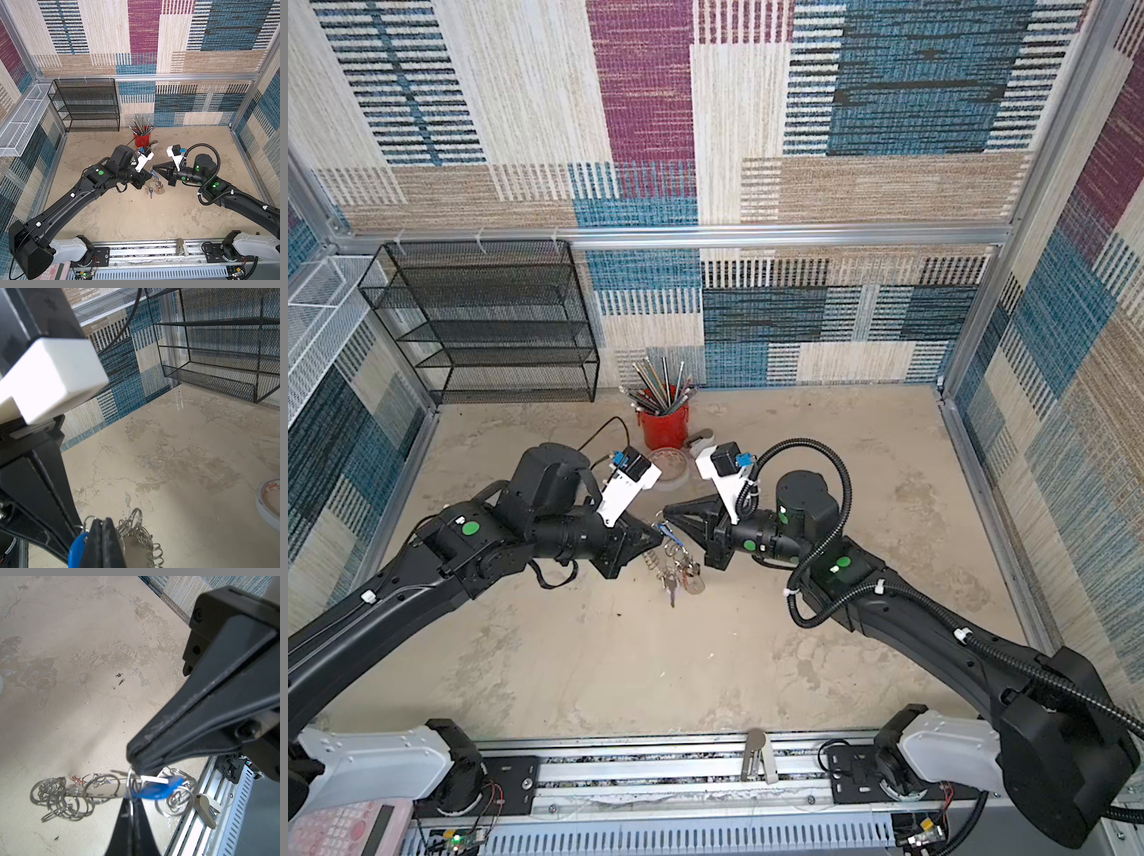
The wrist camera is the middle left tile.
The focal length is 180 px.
Q: how far away is the surface at (34, 341) from the surface at (101, 500)
A: 17.2 inches
Q: Which is the closer of the two, the surface at (53, 354) or the surface at (278, 469)?
A: The surface at (53, 354)
Q: Given the surface at (101, 500) and the surface at (34, 341), return the one closer to the camera.
A: The surface at (34, 341)
Q: Find which of the surface at (82, 317) and the surface at (162, 351) lies farther from the camera.
A: The surface at (162, 351)
Q: camera to the surface at (214, 370) distance pls
A: 26.8 inches
Q: Estimate the distance that separates the surface at (162, 351) and the surface at (278, 469).
A: 21.8 inches
